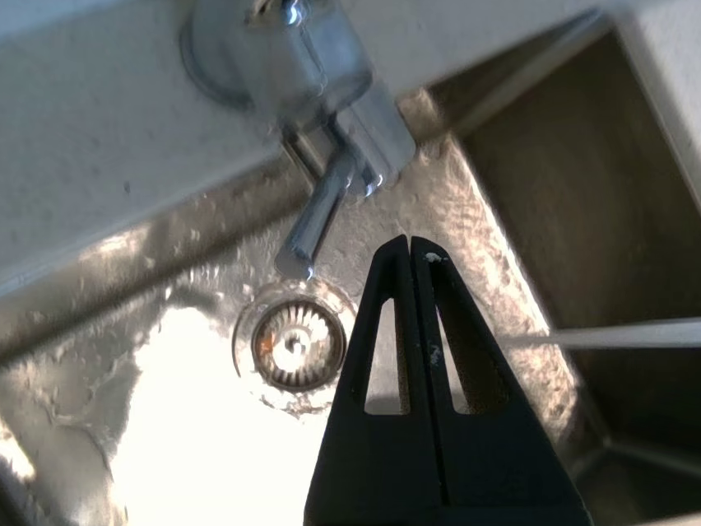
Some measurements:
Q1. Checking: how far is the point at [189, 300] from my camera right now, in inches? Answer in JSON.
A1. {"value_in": 18}

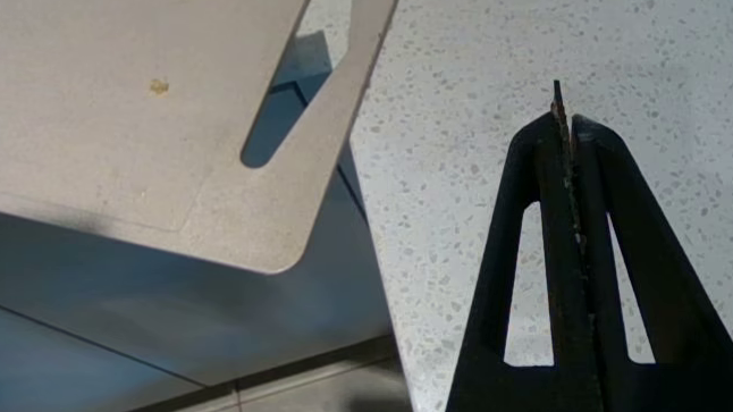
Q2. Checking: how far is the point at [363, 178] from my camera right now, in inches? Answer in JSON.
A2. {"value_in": 15}

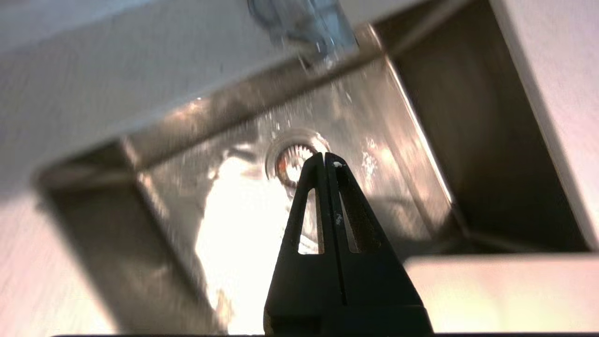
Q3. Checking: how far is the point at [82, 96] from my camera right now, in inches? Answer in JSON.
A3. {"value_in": 10}

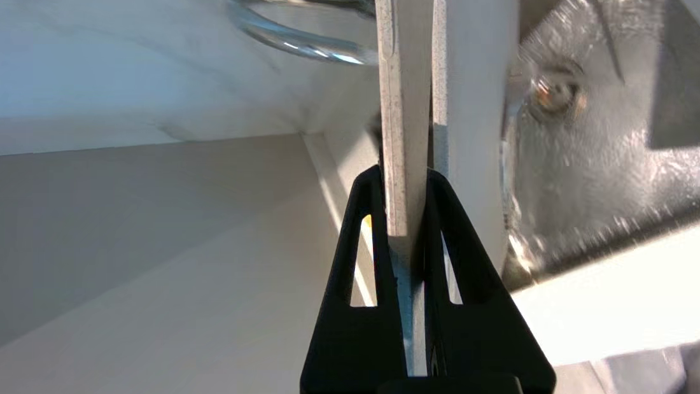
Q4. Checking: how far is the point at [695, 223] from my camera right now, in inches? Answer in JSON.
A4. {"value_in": 15}

